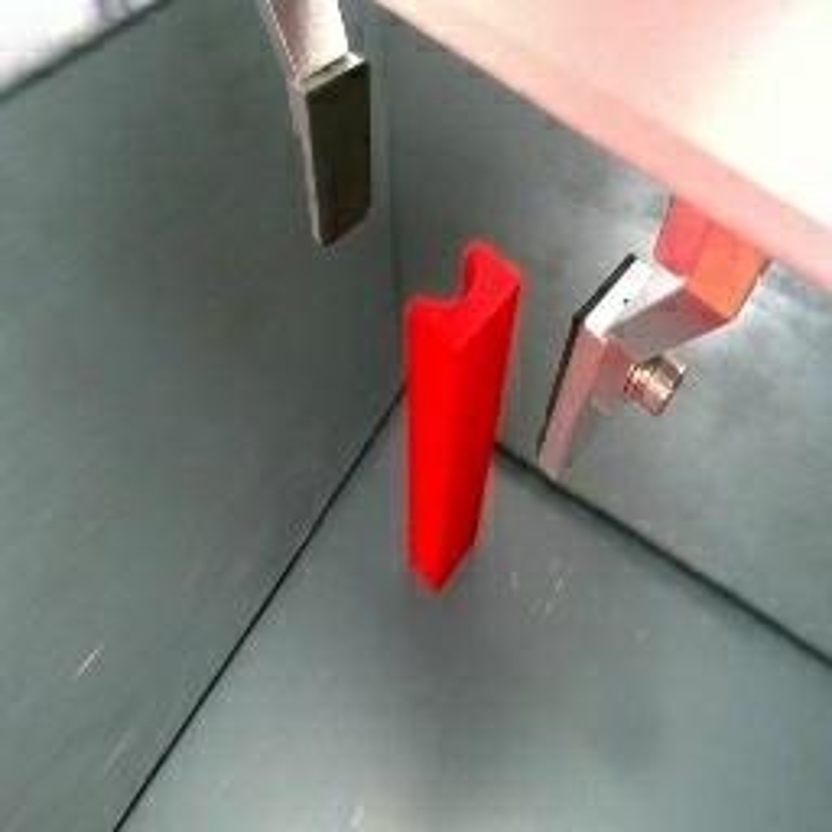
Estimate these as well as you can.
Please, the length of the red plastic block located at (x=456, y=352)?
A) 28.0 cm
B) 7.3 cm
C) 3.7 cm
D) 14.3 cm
D

